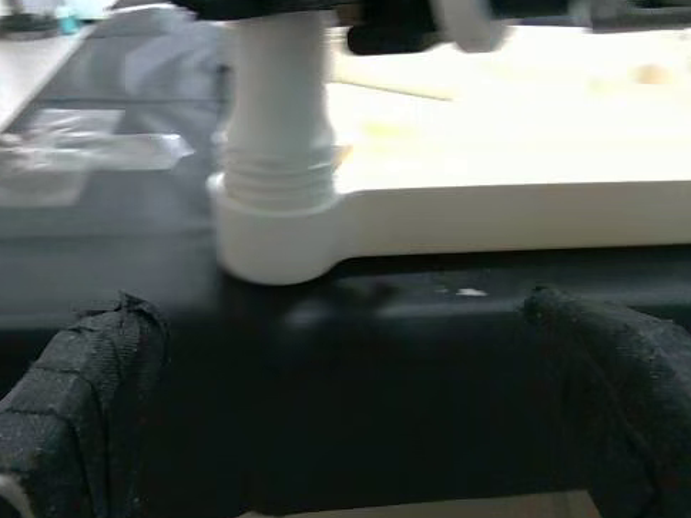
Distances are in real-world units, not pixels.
Based on this photo, what's the distance between the spot at pixel [653, 296] and the spot at pixel [305, 495]? Answer in a sentence.

The spot at pixel [305, 495] lies at a distance from the spot at pixel [653, 296] of about 6.8 inches.

Are the camera and the socket located at [272, 229] less than 20 inches apart?

Yep

For this image, determine the depth of the spot at pixel [653, 296]. Answer in a sentence.

The camera is separated from the spot at pixel [653, 296] by 10.2 inches.

please estimate depth for the spot at pixel [534, 246]
Answer in a sentence.

Relative to the camera, the spot at pixel [534, 246] sits at a depth of 11.0 inches.

distance from camera to the spot at pixel [214, 355]? Answer in a sentence.

The spot at pixel [214, 355] appears at a camera distance of 8.9 inches.

Does the camera see the spot at pixel [663, 286] at a greater distance than the spot at pixel [248, 76]?

Yep

Range to the spot at pixel [305, 495]? Answer in a sentence.

From the lens, the spot at pixel [305, 495] is about 10.0 inches away.

Could you estimate how far the spot at pixel [433, 332] is from the camera? Answer in a sentence.

The picture puts the spot at pixel [433, 332] at a depth of 9.3 inches.

